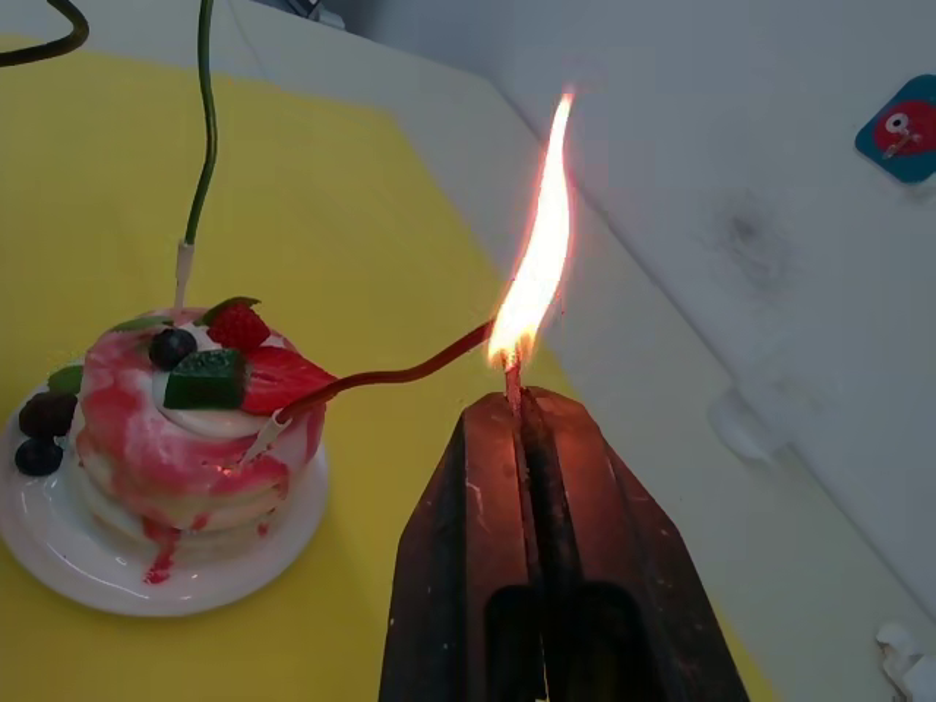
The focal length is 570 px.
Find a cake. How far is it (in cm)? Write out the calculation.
Position in the image: (180, 388)
Endpoints: (100, 521), (270, 329)
Apparent span = √((270 − 100)² + (521 − 329)²) = 256 px
True span ≈ 8.7 cm
Distance from the camera = focal length × true span ÷ apparent span = 570 × 8.7 ÷ 256 = 19.4 cm
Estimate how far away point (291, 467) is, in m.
0.194
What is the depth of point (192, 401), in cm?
17.8
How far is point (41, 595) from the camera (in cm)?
19.0
